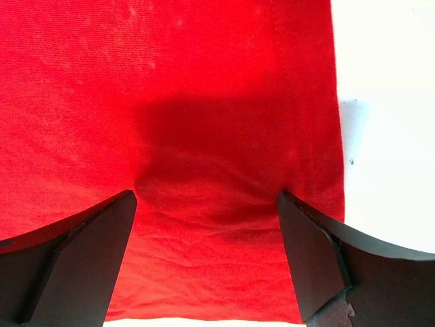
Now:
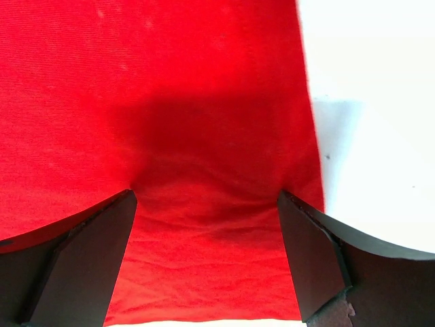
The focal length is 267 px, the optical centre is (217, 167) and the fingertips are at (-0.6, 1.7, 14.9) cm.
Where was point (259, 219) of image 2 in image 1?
[277, 221]
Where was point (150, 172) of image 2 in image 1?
[170, 169]
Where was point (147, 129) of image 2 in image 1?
[170, 126]
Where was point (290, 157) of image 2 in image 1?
[314, 160]
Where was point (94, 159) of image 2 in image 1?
[116, 154]
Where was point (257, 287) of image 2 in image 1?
[270, 289]
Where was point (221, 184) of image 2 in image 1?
[242, 184]
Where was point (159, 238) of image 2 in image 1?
[175, 235]
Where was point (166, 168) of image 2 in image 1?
[187, 166]
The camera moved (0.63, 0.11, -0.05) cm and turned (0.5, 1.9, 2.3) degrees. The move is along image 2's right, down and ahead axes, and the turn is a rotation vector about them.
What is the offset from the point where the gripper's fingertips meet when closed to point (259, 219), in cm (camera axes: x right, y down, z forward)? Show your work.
Same point in image 1: (277, 221)
Lens distortion: small
Corrected for the turn = (277, 221) rotated by (-0.5, -1.9, -2.3) degrees = (270, 221)
Parallax in x = 270 - 259 = 11 px
Pixels from centre = 270 - 217 = 53 px
Depth = (focal length * move right - pixels from centre * move ahead) / parallax = (267 * 0.63 - 53 * (-0.05)) / 11 = (168.21 - (-2.65)) / 11 = 170.86 / 11 = 15.5 cm
Right of the camera = (x - centre x) * depth / focal length = (259 - 217) * 15.5 / 267 = 2.4 cm
Down from the camera = (y - centre y) * depth / focal length = (219 - 167) * 15.5 / 267 = 3.0 cm
Offset = (right, down, depth) - fingertips = (2.4, 3.0, 15.5) - (-0.6, 1.7, 14.9) = (3.0, 1.3, 0.6) cm
Would the fingertips close on that exact spot? maybe
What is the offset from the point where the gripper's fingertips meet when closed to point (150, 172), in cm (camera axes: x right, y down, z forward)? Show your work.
Same point in image 1: (170, 169)
Lens distortion: small
Corrected for the turn = (170, 169) rotated by (-0.5, -1.9, -2.3) degrees = (161, 173)
Parallax in x = 161 - 150 = 11 px
Pixels from centre = 161 - 217 = -56 px
Depth = (focal length * move right - pixels from centre * move ahead) / parallax = (267 * 0.63 - (-56) * (-0.05)) / 11 = (168.21 - 2.8) / 11 = 165.41 / 11 = 15.0 cm
Right of the camera = (x - centre x) * depth / focal length = (150 - 217) * 15.0 / 267 = -3.8 cm
Down from the camera = (y - centre y) * depth / focal length = (172 - 167) * 15.0 / 267 = 0.3 cm
Offset = (right, down, depth) - fingertips = (-3.8, 0.3, 15.0) - (-0.6, 1.7, 14.9) = (-3.2, -1.4, 0.1) cm
Would the fingertips close on that exact spot? maybe
